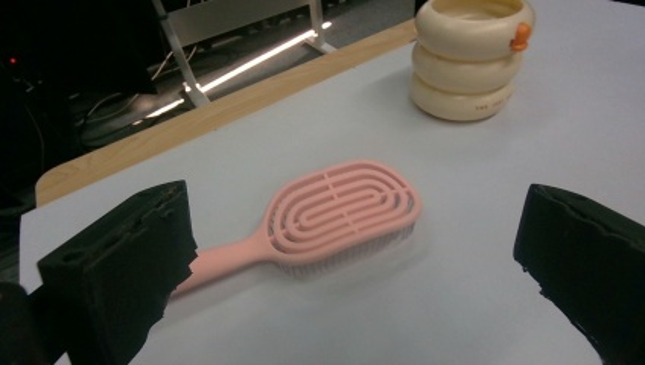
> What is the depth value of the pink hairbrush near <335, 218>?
23.0 centimeters
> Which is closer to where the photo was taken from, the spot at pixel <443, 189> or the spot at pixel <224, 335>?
the spot at pixel <224, 335>
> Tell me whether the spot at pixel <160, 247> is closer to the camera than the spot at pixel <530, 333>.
yes
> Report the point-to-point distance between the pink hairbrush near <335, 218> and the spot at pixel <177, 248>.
15.7 centimeters
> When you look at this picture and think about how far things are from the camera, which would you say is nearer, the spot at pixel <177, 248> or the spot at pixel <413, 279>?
the spot at pixel <177, 248>
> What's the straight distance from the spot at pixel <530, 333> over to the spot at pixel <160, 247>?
21.3 centimeters
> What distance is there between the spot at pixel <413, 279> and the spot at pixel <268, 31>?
216.1 centimeters
